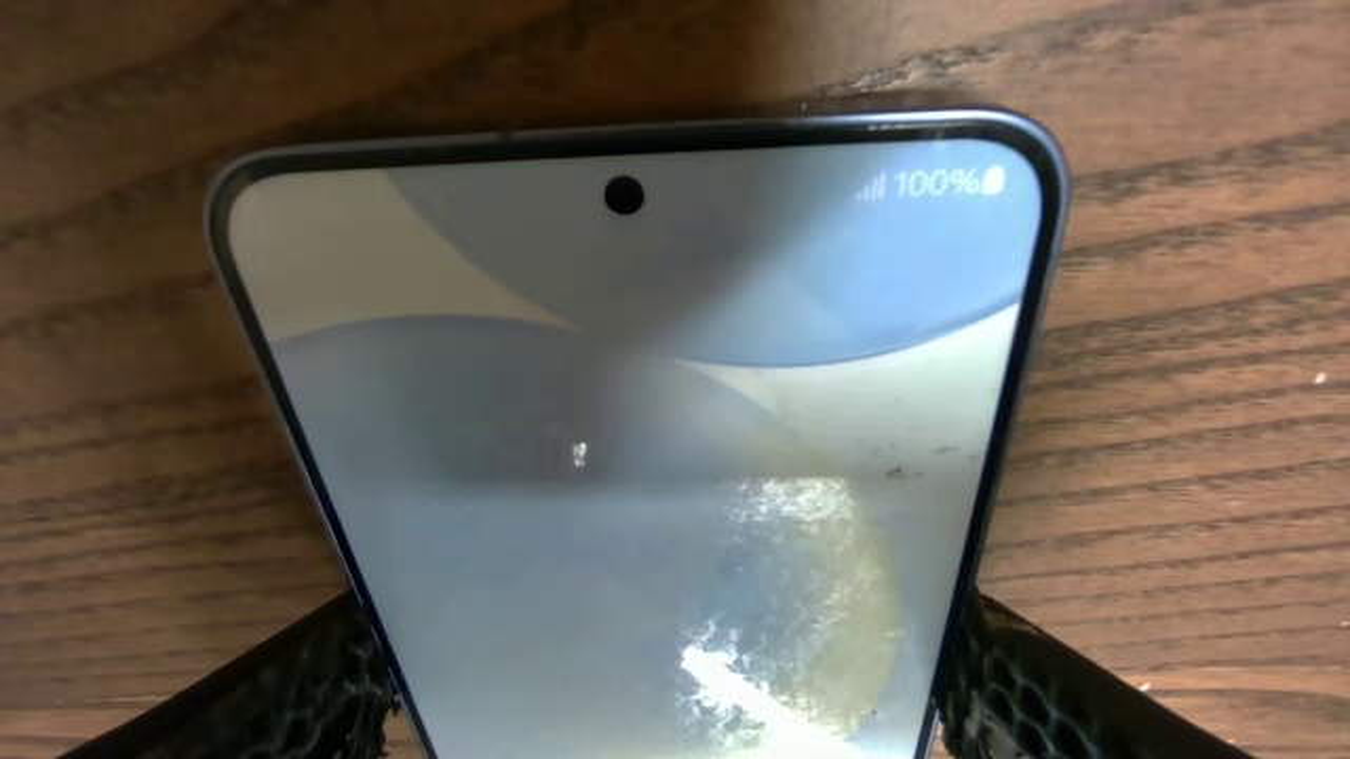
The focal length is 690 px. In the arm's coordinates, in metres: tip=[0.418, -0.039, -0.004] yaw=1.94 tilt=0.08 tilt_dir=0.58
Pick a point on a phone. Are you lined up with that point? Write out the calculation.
Phone: at (631, 401)
Going straight down, the gripper lands at: (670, 623)
Gap right in the picture: about -0.004 m
Gap up in the picture: about 0.039 m
Picture right, in the arm's axes = (cos(yaw), sin(yaw)) = (cos(1.94), sin(1.94)) = (-0.361, 0.933)
Picture up, in the arm's axes = (-sin(yaw), cos(yaw)) = (-0.933, -0.361)
Move = gap right * picture right + gap up * picture up = -0.004 * (-0.361, 0.933) + 0.039 * (-0.933, -0.361) = (-0.035, -0.018) m
Target = tip + move = (0.418, -0.039) + (-0.035, -0.018) = (0.383, -0.057) m
Length of the move = sqrt((-0.035)^2 + (-0.018)^2) = 0.039 m
Lined up (within 0.02 m)? 0.039 >= 0.02, so no
